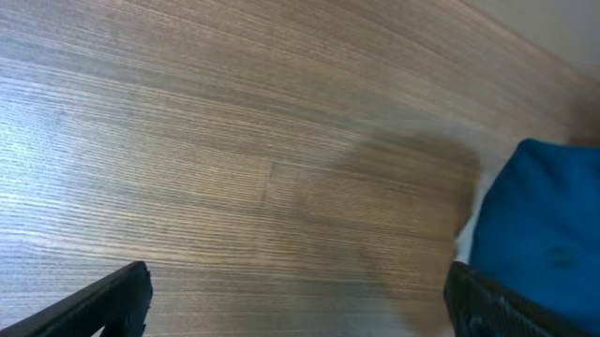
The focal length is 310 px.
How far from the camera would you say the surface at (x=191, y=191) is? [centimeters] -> 25.3 centimeters.
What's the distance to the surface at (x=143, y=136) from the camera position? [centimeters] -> 24.3 centimeters.
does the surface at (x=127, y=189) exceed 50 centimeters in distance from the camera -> No.
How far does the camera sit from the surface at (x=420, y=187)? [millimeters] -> 354 millimeters.
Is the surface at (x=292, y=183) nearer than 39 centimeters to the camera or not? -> Yes.
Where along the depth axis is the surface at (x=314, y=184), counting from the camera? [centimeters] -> 29.9 centimeters.
